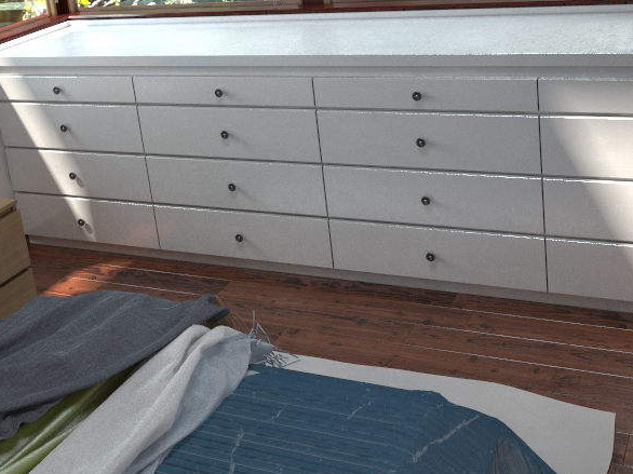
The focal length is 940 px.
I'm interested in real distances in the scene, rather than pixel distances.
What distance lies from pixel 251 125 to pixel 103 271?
0.95 m

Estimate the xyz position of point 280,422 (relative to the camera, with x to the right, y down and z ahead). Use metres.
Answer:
(-0.09, 0.43, 2.31)

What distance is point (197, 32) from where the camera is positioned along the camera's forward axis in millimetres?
3845

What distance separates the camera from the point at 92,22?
4.30 metres

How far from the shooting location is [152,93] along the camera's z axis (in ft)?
11.8

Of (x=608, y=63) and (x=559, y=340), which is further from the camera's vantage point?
(x=559, y=340)

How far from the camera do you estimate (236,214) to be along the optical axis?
144 inches

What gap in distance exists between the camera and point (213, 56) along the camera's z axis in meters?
3.41

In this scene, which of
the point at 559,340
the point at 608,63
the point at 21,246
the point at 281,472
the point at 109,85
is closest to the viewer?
the point at 281,472

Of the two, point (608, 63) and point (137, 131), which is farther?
point (137, 131)

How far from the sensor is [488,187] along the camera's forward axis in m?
3.18

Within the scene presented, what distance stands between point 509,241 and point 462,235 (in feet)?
0.52

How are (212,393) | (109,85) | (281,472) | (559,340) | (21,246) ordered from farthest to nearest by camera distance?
(109,85) → (21,246) → (559,340) → (212,393) → (281,472)

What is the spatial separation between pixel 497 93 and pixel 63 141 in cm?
185

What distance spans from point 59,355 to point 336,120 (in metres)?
1.37

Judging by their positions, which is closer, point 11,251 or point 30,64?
point 11,251

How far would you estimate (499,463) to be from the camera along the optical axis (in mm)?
2341

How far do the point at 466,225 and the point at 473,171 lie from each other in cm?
19

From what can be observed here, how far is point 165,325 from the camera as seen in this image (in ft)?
8.37

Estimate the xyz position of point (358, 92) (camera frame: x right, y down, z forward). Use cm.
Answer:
(14, -50, 323)

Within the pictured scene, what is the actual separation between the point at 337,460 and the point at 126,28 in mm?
2581

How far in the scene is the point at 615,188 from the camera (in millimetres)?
3006

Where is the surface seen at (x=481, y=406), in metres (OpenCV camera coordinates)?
(0.46, 0.47, 2.77)
